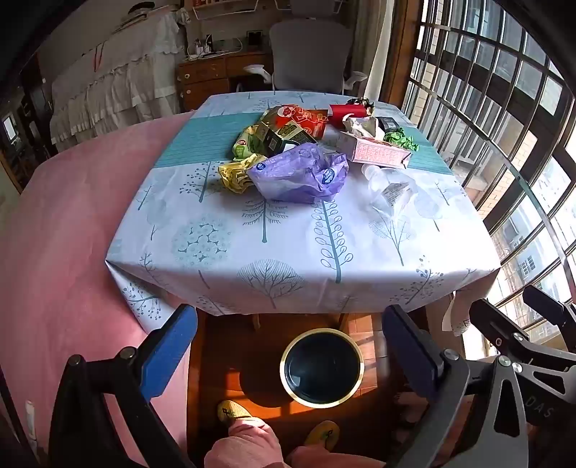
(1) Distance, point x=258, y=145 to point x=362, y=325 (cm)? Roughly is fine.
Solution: In the real scene, point x=258, y=145 and point x=362, y=325 are separated by 80 centimeters, point to point.
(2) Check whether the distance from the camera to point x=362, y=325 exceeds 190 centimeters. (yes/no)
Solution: No
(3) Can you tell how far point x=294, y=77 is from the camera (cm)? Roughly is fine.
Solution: Point x=294, y=77 appears at a camera distance of 106 centimeters.
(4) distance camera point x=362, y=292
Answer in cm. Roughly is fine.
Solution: The depth of point x=362, y=292 is 29 centimeters.
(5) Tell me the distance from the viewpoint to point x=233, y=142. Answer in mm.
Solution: Point x=233, y=142 sits 413 millimeters from the camera.
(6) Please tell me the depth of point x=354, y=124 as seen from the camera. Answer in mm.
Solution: The depth of point x=354, y=124 is 356 millimeters.
